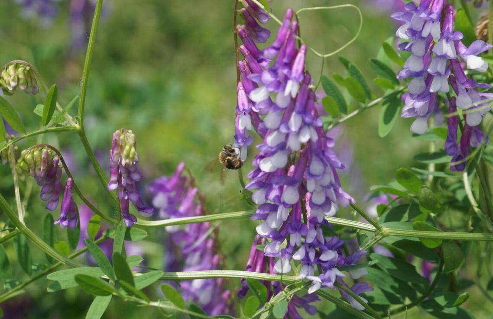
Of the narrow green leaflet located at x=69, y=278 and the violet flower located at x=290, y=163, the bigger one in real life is the violet flower.
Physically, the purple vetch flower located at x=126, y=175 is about 3.7 cm in length.
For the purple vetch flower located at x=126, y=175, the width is 1.2 cm.
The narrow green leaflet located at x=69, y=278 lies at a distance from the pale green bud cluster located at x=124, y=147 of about 5.4 cm.
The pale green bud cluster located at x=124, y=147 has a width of 0.9 cm.
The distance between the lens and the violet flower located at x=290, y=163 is 31.6 cm.
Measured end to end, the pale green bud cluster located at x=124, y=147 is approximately 1.4 cm.
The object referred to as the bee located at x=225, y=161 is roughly 1.6 cm long.
